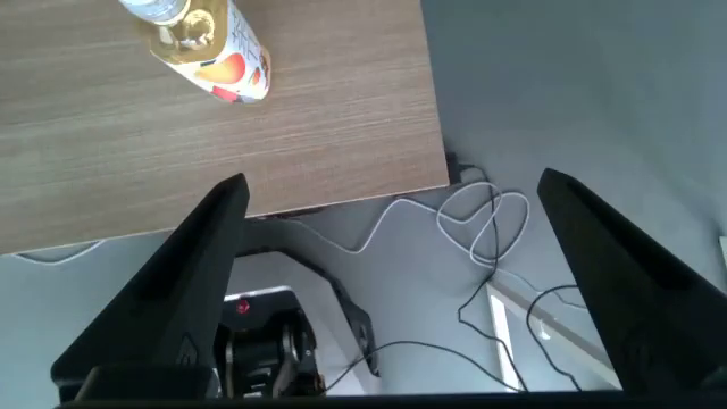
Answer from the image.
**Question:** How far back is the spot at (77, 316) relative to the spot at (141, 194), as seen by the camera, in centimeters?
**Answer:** about 70cm

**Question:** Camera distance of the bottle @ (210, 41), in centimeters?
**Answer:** about 25cm

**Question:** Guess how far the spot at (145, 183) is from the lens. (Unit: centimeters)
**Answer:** about 39cm

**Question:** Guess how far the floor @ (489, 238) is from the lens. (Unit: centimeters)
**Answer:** about 111cm

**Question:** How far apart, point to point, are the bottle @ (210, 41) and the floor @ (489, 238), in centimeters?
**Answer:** about 101cm

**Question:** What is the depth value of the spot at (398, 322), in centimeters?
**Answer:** about 111cm

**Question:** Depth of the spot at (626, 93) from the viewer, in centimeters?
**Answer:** about 111cm

